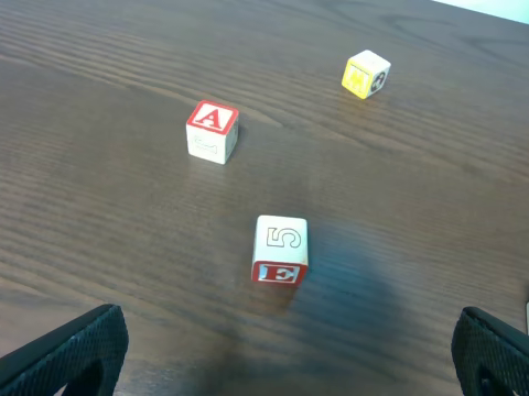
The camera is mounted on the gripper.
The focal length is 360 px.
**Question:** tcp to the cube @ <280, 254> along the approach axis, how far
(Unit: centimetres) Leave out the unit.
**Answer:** 9.4

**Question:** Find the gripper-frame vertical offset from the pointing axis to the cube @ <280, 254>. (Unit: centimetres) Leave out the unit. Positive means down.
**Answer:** 4.3

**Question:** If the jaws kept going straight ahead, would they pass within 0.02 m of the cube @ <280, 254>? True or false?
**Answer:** False.

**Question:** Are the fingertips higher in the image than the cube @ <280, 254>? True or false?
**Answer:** False.

